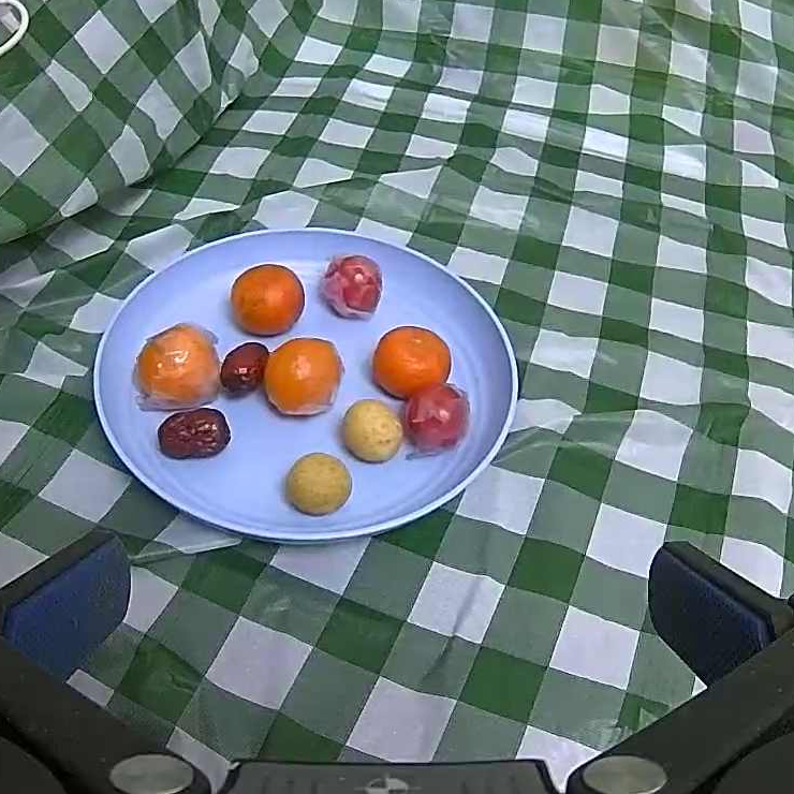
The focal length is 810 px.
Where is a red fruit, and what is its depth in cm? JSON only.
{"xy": [436, 417], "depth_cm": 35.8}
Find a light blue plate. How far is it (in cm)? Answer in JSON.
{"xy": [233, 490], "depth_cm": 34.7}
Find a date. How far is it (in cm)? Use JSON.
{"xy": [196, 432], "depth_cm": 35.0}
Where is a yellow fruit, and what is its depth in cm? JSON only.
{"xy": [370, 423], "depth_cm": 35.8}
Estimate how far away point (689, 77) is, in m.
0.599
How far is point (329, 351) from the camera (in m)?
0.375
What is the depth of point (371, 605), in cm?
31.8
